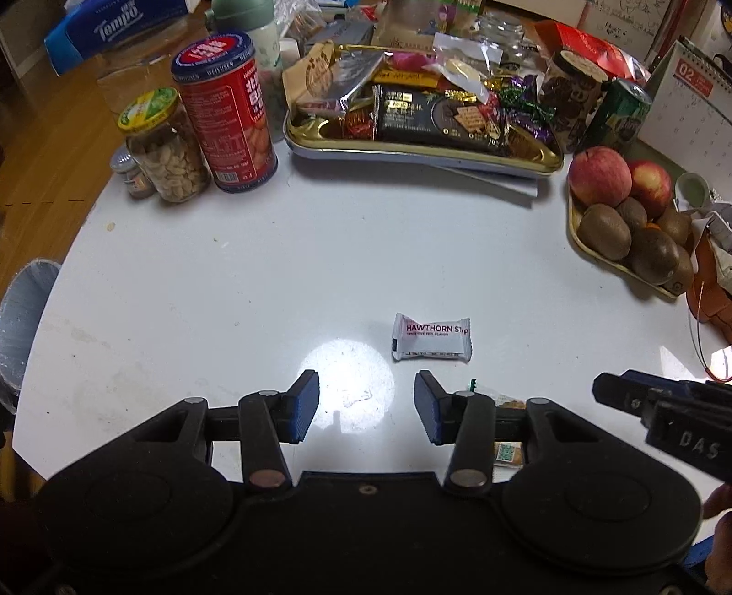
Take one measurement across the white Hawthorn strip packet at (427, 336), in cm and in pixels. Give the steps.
Real size ~ 6.3 cm
Edges: (392, 336), (470, 337)
Size in the image = sqrt((470 - 392)**2 + (337 - 336)**2) = 78 px
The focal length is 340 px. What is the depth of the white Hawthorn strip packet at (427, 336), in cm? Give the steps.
Depth = focal length * real size / size in the image = 340 * 6.3 / 78 = 27.5 cm
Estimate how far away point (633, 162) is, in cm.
30.6
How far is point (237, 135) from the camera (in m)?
0.268
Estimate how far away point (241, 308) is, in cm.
28.2
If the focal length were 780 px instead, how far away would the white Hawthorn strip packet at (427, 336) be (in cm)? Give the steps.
Depth = focal length * real size / size in the image = 780 * 6.3 / 78 = 63.0 cm
